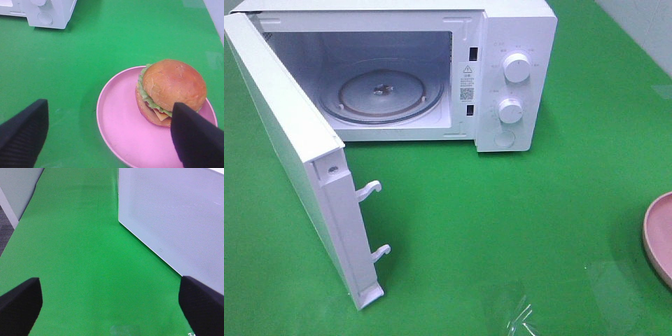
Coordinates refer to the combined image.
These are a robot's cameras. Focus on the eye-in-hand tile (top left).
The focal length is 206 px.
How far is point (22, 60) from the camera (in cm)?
46.3
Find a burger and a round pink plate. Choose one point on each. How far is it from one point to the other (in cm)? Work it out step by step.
Burger: at (171, 90), depth ≈ 31.1 cm
Round pink plate: at (120, 126), depth ≈ 36.8 cm
Offset in the image plane ≈ 10.3 cm
Depth offset = 36.8 − 31.1 = 5.7 cm
Total distance = √(offset in the image plane² + depth offset²) = √(10.3² + 5.7²) = 11.8 cm
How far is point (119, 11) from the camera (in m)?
0.601
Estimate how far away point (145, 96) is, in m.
0.342
